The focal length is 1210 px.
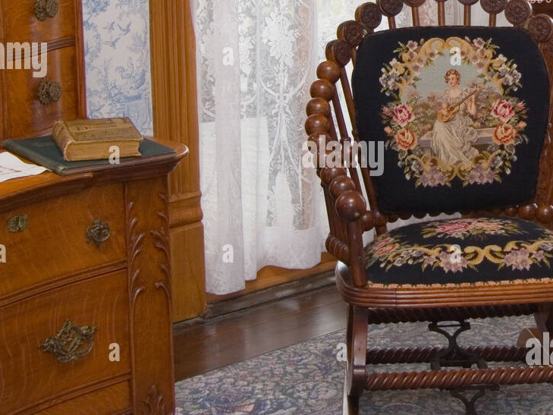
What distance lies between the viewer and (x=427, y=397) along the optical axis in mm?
3493

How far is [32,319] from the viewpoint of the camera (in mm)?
2893

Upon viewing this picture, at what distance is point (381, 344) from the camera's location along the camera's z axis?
12.6 ft

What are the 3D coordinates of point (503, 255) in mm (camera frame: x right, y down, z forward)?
(566, 120, 3007)

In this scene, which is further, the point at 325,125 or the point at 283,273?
the point at 283,273

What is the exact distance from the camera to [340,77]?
3.28 meters

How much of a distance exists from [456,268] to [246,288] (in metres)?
1.42

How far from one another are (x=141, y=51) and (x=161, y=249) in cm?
89

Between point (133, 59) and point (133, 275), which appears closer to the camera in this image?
point (133, 275)

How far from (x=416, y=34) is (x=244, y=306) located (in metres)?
1.31

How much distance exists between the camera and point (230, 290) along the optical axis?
13.7 feet

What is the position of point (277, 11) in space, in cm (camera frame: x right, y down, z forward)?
(0, -66, 408)

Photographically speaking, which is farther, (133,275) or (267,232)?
(267,232)

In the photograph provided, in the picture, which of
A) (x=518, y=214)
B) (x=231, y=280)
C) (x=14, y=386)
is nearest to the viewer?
(x=14, y=386)

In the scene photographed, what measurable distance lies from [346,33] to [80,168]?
0.87 metres

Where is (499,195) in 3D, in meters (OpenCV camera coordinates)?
(0.62, -0.03, 3.34)

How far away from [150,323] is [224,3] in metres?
1.24

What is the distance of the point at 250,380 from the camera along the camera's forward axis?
363cm

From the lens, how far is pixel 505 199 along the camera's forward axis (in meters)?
3.35

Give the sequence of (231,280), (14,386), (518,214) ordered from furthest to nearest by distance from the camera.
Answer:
(231,280) > (518,214) > (14,386)

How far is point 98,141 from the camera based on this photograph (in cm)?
291

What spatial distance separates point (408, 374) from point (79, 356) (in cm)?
82

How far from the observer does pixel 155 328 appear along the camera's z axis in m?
3.16
